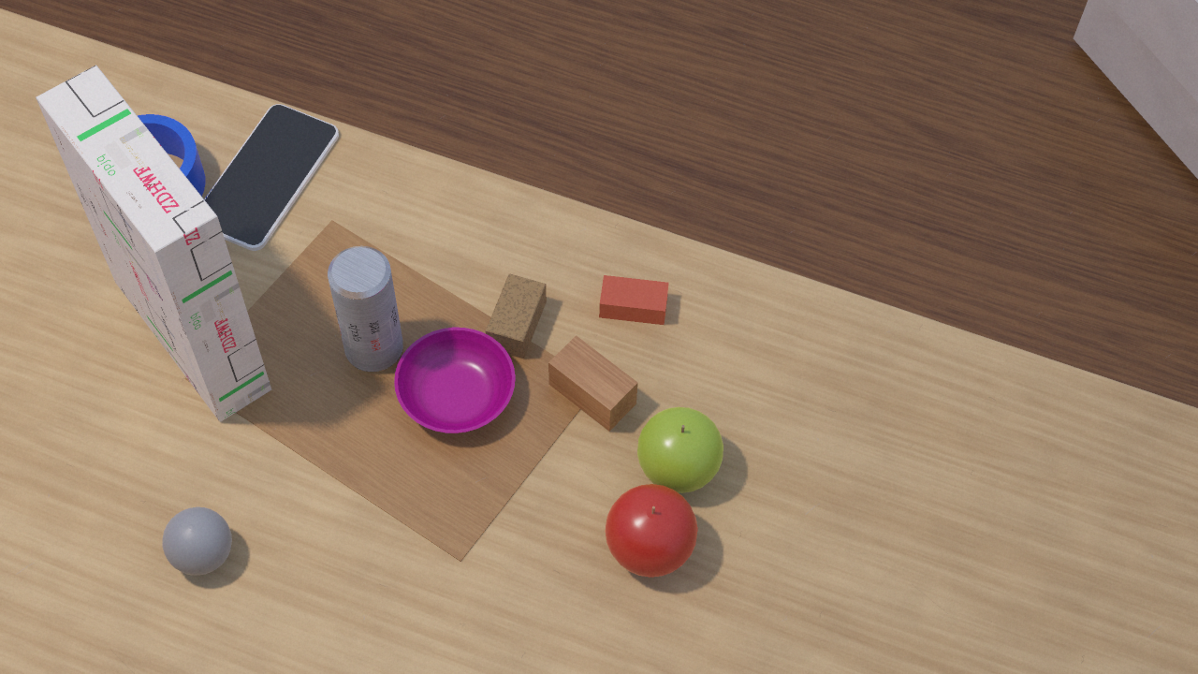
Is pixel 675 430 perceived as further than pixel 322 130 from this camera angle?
No

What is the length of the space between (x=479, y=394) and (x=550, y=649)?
9.65 inches

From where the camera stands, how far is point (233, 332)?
1.431 m

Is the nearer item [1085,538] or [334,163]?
[1085,538]

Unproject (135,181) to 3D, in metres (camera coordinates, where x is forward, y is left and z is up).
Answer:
(1.315, 0.355, 0.119)

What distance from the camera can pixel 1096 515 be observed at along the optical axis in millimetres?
1491

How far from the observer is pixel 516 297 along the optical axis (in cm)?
155.4

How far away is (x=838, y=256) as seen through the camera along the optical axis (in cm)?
242.4

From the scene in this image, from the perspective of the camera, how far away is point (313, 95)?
2553mm

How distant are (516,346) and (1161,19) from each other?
124.9 centimetres

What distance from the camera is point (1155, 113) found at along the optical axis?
8.222 ft

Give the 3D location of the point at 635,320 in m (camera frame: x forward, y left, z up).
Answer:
(1.581, -0.033, 0.015)

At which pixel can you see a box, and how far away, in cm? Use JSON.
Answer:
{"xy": [518, 314], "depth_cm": 154.5}

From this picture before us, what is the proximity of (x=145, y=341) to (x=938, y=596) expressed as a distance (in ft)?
2.430

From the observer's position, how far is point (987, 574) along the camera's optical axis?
146.2 cm

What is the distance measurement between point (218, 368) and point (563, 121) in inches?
45.90

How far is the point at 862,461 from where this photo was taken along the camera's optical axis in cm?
151.5
